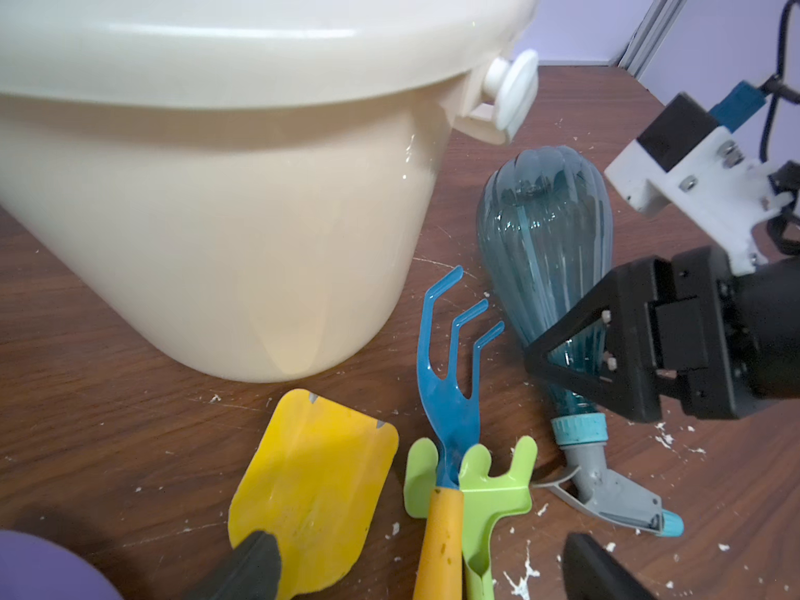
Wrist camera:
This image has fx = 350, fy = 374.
Input: If your eyes travel up the frame, which of the lime-green rake at (x=489, y=488) or the blue rake at (x=449, y=380) is the final one they meet?
Output: the blue rake
Input: Going straight to the yellow trowel at (x=317, y=488) from the blue rake at (x=449, y=380), does the wrist move toward the image's left or right side?
Output: left
Input: Horizontally speaking, is the blue rake at (x=449, y=380) between the yellow trowel at (x=317, y=488) and the right edge of the image?
Output: yes
